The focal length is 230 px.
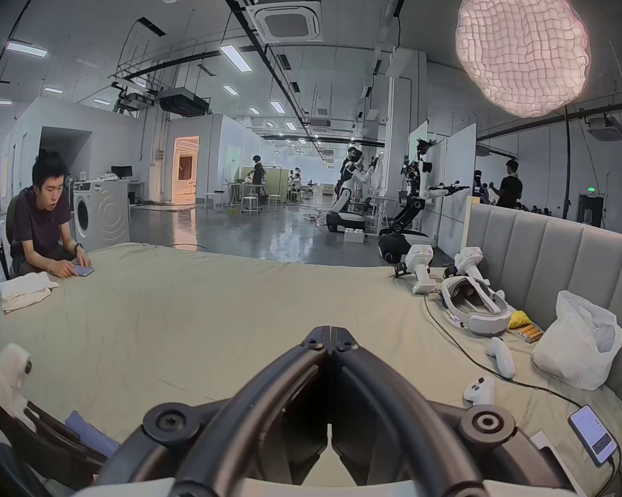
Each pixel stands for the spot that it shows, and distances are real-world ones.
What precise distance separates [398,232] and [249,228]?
2.713 m

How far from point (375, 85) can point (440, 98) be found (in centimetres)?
204.8

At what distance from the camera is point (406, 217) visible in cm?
256.5

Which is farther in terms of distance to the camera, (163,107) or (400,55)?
(163,107)

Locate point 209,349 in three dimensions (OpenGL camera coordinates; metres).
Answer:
(-0.235, -0.232, -0.466)

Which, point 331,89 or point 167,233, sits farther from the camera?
point 331,89

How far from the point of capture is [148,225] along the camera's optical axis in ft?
12.493

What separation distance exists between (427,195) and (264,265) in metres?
2.103

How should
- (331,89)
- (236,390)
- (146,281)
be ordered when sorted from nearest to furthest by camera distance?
(236,390) < (146,281) < (331,89)

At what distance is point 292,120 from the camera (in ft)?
22.386

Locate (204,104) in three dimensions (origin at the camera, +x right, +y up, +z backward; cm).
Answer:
(-343.7, 432.9, -571.8)

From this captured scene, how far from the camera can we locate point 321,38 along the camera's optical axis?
2.572 m

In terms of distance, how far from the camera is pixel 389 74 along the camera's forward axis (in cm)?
392.6

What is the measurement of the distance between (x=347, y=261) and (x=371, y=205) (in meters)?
2.348

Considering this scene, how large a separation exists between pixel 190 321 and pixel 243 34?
5.294 m

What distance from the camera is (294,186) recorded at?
6682mm

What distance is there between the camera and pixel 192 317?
570 mm

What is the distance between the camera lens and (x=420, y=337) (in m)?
0.537

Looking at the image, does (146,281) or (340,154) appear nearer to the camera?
(146,281)

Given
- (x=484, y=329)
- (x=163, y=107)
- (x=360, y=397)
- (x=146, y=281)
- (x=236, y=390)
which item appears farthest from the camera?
(x=163, y=107)

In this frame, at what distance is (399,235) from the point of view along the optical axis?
252.6 cm

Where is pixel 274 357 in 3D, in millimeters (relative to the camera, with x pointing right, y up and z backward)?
(-84, -241, -470)

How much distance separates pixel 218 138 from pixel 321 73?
3.773 metres
